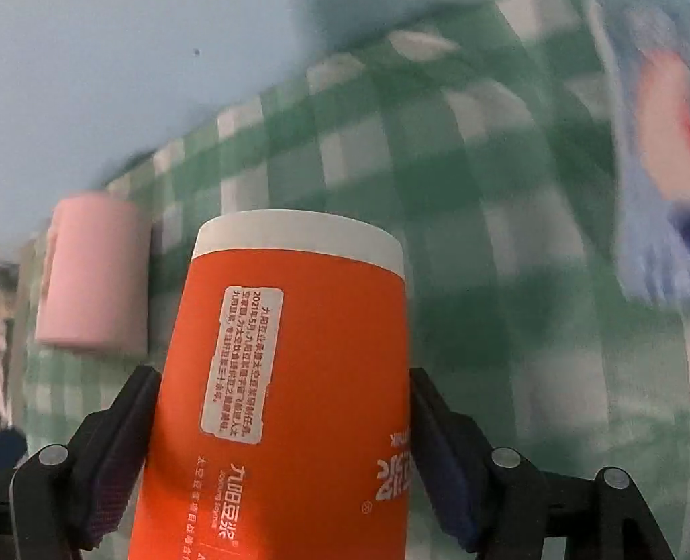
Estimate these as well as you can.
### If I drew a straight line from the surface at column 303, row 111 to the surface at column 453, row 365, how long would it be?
That's roughly 162 mm.

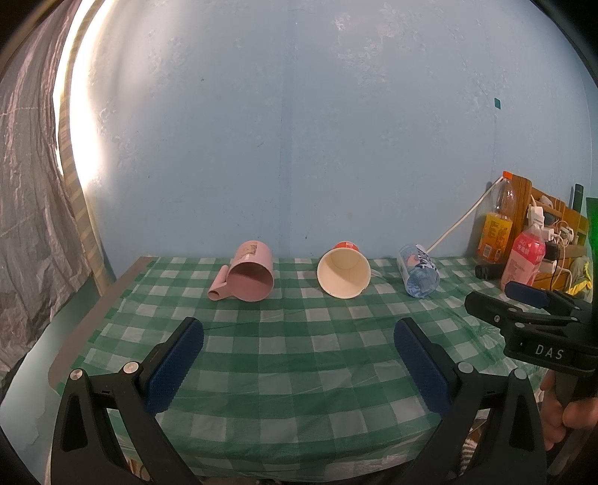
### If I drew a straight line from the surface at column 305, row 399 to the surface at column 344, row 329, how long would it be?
That's roughly 129 mm.

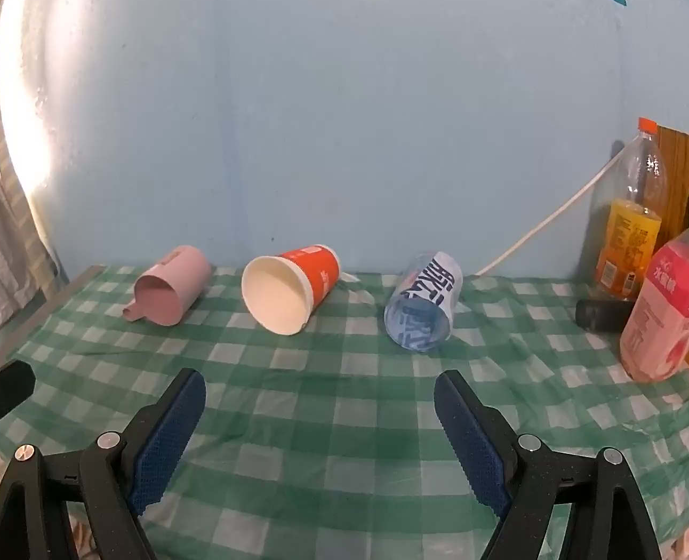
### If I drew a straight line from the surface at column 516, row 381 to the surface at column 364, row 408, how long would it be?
That's roughly 152 mm.

